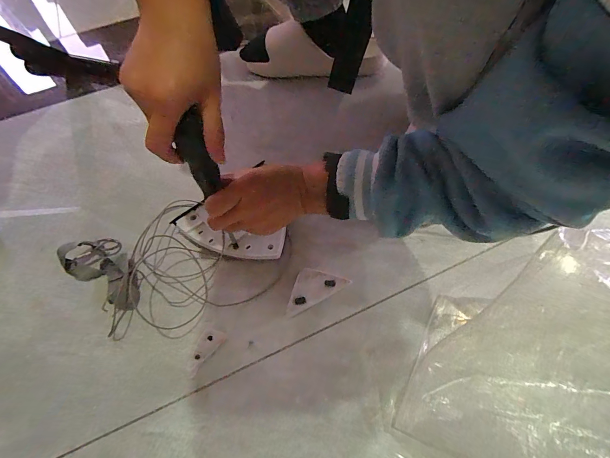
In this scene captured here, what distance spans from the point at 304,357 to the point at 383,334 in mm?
99

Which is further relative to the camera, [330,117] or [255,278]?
[330,117]

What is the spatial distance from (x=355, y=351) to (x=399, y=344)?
52mm

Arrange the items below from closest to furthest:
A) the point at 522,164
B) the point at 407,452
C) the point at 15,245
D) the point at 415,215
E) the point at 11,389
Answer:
the point at 522,164 → the point at 415,215 → the point at 407,452 → the point at 11,389 → the point at 15,245

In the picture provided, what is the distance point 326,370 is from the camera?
369 millimetres

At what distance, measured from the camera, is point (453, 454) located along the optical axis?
0.323m

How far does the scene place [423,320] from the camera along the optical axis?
39.0 centimetres

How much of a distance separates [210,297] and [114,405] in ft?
0.504

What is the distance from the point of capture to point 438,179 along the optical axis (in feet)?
0.825

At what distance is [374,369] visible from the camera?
1.199ft

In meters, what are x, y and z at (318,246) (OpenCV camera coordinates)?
(0.018, 0.024, 0.434)

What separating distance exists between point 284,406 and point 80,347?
0.264 m

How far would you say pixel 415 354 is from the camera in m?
0.371

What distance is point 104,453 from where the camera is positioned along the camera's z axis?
33.9cm

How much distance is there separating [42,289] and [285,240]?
0.339 meters

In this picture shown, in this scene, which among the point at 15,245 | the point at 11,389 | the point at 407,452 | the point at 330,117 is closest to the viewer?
the point at 407,452

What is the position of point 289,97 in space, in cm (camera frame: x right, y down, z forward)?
(-3.0, -25.7, 62.6)

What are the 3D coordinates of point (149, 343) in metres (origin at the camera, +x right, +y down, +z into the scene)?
(-0.191, 0.142, 0.394)

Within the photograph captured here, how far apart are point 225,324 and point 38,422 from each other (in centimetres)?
22.4

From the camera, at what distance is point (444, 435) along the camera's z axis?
33.0 cm

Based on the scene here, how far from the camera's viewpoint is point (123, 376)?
0.378 m

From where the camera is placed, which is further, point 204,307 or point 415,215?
point 204,307
